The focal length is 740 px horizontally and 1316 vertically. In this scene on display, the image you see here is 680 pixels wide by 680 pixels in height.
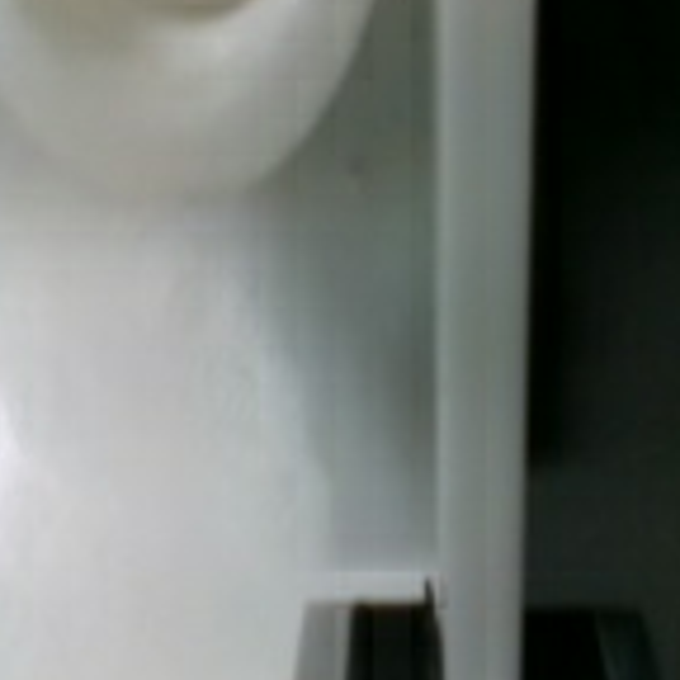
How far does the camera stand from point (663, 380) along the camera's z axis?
0.312 feet

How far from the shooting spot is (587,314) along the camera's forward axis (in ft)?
0.31

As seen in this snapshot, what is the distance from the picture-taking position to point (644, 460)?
0.10m

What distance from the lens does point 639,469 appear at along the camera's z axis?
0.324ft

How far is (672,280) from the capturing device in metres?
0.09

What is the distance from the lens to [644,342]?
0.09 metres
